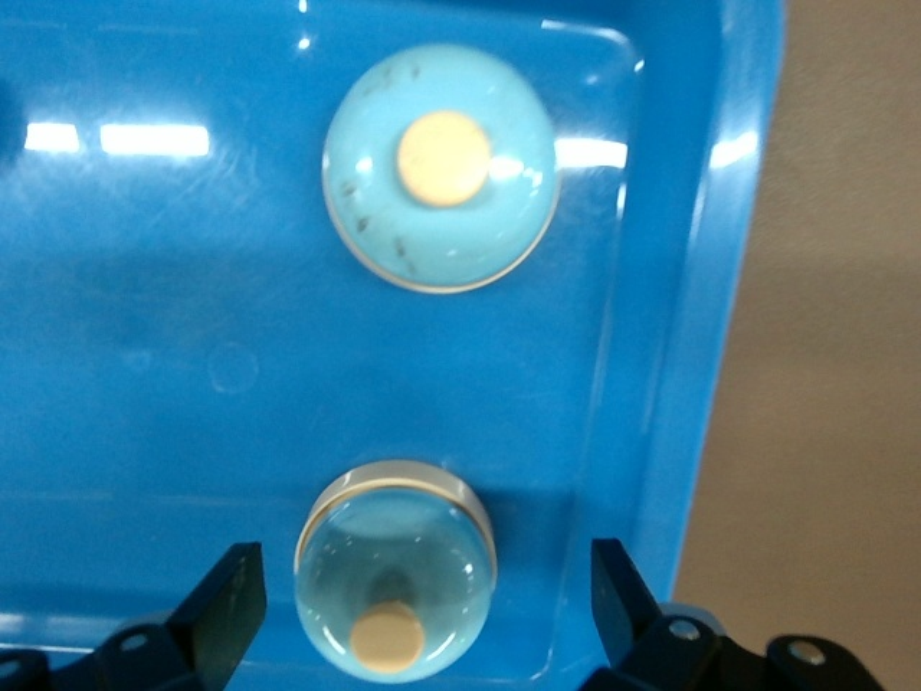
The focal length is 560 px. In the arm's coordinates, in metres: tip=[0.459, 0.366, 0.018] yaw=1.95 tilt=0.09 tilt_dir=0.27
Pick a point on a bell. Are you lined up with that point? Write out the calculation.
Bell: at (438, 167)
Spot straight below the gripper: (427, 550)
Gap right in the image ≈ 0.006 m
Gap up in the image ≈ 0.105 m
Image right, in the arm's axes = (cos(yaw), sin(yaw)) = (cos(1.95), sin(1.95)) = (-0.370, 0.929)
Image up, in the arm's axes = (-sin(yaw), cos(yaw)) = (-0.929, -0.370)
Move = gap right · image right + gap up · image up = 0.006 · (-0.370, 0.929) + 0.105 · (-0.929, -0.370) = (-0.100, -0.033) m
Goal = tip + move = (0.459, 0.366) + (-0.100, -0.033) = (0.359, 0.333) m
Length of the move = √((-0.100)² + (-0.033)²) = 0.105 m
Lined up (within 0.02 m)? 0.105 ≥ 0.02, so no
